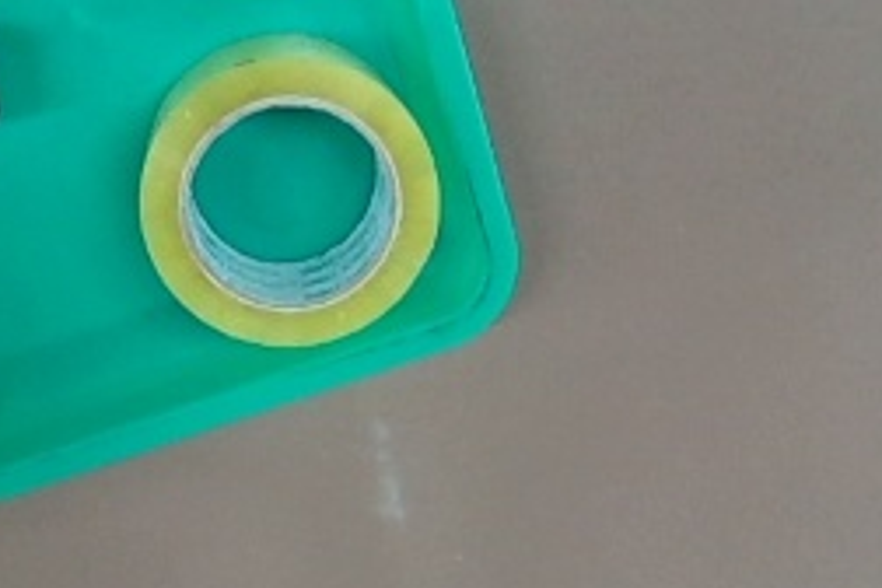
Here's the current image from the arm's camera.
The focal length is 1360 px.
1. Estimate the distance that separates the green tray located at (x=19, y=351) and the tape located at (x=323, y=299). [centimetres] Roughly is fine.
13 cm.
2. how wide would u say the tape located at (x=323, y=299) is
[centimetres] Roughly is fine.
12 cm.
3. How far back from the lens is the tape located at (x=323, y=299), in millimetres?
522 mm.
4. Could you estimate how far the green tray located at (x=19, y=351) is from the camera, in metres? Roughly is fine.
0.56 m.
